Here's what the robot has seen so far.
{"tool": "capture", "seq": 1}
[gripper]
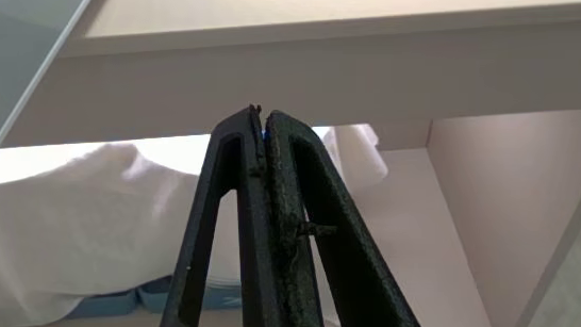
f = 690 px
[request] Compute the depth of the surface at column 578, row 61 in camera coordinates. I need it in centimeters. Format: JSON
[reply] {"estimate_cm": 51.6}
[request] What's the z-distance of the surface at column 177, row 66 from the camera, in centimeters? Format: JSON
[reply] {"estimate_cm": 46.5}
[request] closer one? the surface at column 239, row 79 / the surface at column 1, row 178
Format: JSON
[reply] {"estimate": "surface at column 239, row 79"}
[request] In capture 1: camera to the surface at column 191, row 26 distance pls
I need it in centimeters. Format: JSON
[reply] {"estimate_cm": 44.7}
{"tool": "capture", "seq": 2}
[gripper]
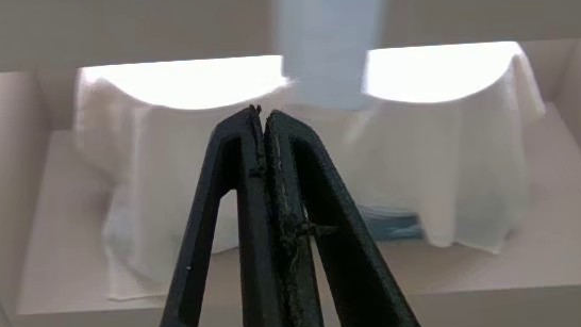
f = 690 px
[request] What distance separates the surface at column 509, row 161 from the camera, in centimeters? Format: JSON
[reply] {"estimate_cm": 87.4}
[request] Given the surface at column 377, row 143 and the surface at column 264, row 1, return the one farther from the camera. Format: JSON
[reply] {"estimate": "surface at column 377, row 143"}
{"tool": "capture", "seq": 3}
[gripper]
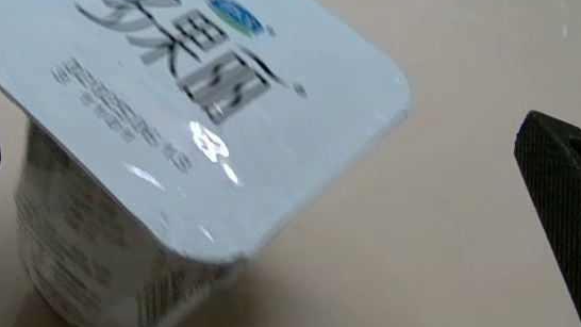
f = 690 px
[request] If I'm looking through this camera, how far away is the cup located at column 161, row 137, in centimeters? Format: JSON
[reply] {"estimate_cm": 9.4}
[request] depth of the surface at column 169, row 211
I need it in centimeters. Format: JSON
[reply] {"estimate_cm": 8.8}
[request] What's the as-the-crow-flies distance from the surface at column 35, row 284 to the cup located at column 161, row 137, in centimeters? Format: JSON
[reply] {"estimate_cm": 5.9}
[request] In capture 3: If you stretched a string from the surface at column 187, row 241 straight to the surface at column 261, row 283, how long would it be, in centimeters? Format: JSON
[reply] {"estimate_cm": 7.6}
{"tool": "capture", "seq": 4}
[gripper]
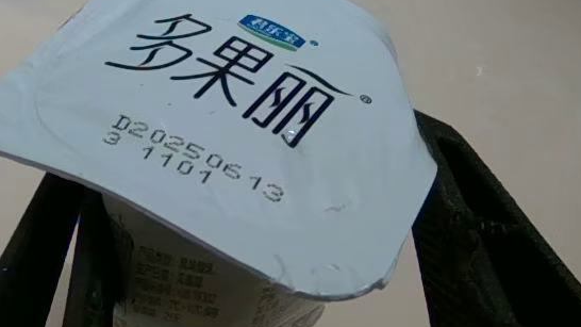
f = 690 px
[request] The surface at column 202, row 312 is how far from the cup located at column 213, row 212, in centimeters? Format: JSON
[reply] {"estimate_cm": 2.3}
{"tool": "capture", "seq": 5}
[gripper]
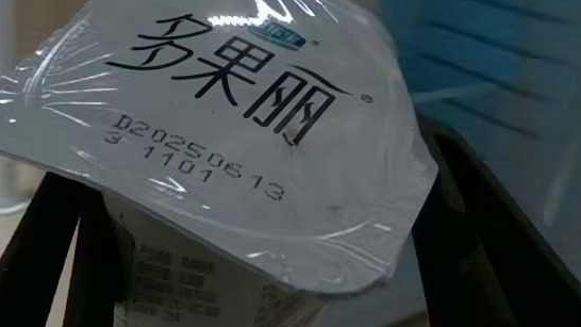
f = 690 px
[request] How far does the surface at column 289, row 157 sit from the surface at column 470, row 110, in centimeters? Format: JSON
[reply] {"estimate_cm": 72.0}
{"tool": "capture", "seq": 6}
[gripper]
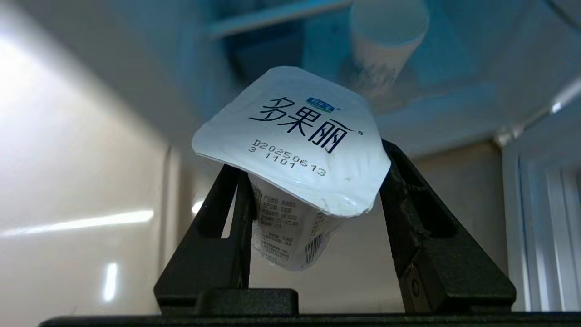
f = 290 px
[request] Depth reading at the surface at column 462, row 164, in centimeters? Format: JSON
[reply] {"estimate_cm": 38.5}
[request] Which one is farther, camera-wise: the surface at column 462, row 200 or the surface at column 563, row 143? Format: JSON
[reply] {"estimate": "surface at column 462, row 200"}
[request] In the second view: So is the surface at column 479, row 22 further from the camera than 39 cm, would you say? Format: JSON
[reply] {"estimate": true}
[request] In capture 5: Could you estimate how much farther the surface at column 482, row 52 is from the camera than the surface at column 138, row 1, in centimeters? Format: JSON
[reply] {"estimate_cm": 65.8}
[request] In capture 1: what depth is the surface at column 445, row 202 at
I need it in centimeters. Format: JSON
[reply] {"estimate_cm": 99.5}
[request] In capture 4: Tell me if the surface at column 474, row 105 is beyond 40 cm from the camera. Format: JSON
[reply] {"estimate": false}
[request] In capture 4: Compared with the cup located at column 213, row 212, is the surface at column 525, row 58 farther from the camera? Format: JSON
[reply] {"estimate": true}
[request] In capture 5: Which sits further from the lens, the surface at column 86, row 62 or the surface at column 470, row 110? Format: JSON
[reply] {"estimate": "surface at column 470, row 110"}
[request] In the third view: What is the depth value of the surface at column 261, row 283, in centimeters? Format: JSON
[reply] {"estimate_cm": 15.8}
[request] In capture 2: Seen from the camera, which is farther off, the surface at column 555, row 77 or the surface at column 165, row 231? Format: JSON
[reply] {"estimate": "surface at column 555, row 77"}
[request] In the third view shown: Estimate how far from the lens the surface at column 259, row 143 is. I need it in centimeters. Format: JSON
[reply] {"estimate_cm": 10.0}
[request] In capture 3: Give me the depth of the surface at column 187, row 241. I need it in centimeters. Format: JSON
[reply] {"estimate_cm": 8.5}
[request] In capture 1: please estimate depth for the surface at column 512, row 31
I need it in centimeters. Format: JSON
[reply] {"estimate_cm": 48.7}
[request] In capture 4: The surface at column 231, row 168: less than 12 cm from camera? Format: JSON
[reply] {"estimate": true}
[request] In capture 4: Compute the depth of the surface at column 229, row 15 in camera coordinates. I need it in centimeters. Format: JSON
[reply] {"estimate_cm": 11.0}
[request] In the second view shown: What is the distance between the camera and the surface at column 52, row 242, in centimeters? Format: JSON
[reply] {"estimate_cm": 92.6}
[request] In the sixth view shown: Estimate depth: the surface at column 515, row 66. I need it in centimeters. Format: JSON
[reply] {"estimate_cm": 31.9}
